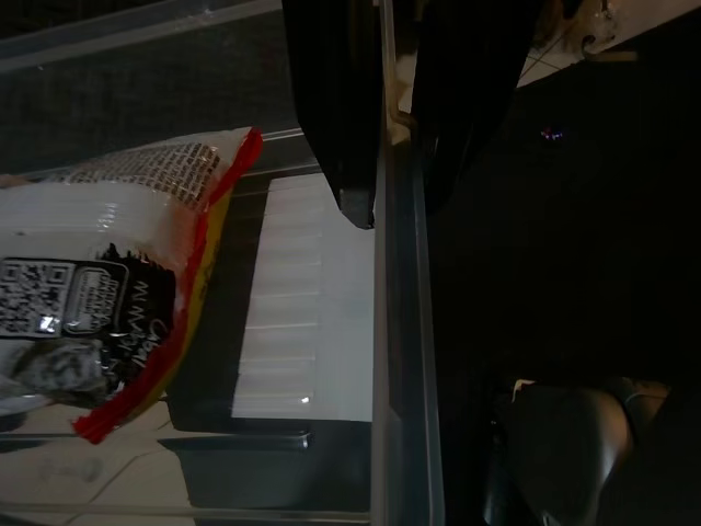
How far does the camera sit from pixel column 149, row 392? 0.115 metres
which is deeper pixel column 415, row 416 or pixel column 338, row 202 pixel column 338, row 202
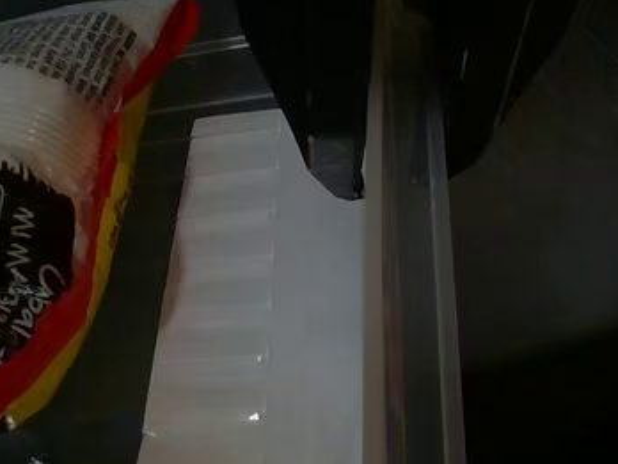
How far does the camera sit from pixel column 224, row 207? 0.155 metres
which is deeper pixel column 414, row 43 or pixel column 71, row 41 pixel column 71, row 41
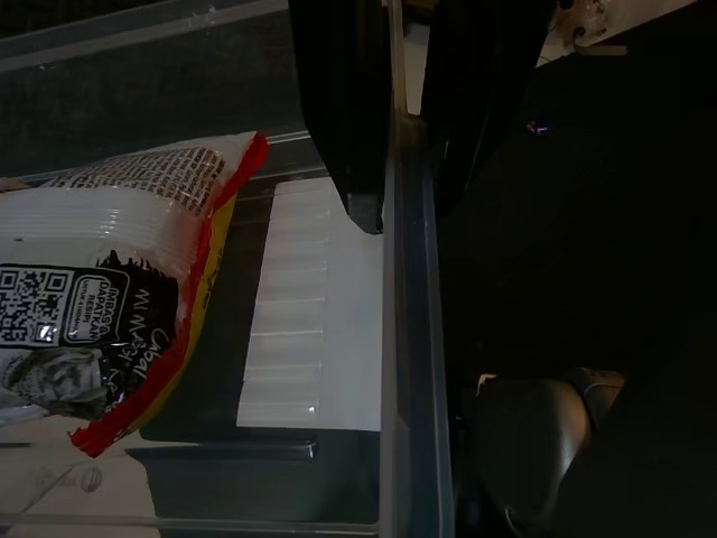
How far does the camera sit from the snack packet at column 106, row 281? 0.095 metres
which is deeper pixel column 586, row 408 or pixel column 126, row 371 pixel column 586, row 408
